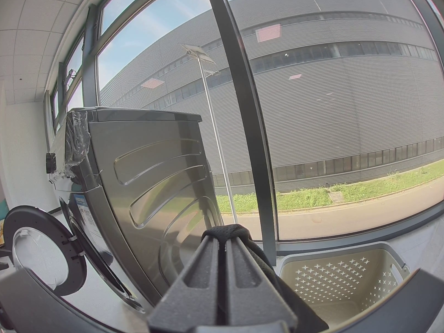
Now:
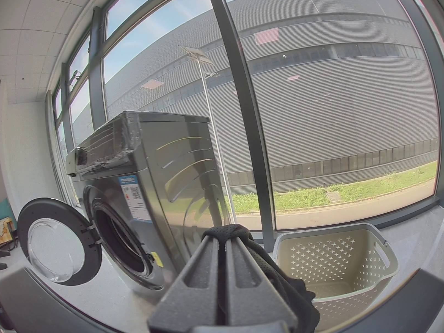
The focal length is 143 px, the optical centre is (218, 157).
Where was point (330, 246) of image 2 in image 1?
[340, 268]
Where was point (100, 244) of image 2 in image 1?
[83, 256]
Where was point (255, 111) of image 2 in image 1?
[256, 107]
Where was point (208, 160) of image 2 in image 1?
[201, 166]
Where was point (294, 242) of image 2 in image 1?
[300, 264]
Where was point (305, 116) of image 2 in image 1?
[314, 113]
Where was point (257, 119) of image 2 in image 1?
[258, 116]
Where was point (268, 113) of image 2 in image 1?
[271, 110]
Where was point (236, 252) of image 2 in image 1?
on the gripper
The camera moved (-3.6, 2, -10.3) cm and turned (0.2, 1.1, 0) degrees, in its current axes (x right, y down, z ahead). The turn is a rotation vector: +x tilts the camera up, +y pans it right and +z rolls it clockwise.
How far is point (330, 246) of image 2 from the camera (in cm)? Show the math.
Same point in image 1: (340, 268)
Lens distortion: too large to triangulate
Depth ≈ 41.1 cm
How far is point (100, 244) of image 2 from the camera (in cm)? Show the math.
Same point in image 1: (83, 256)
Lens distortion: too large to triangulate
Depth ≈ 47.9 cm
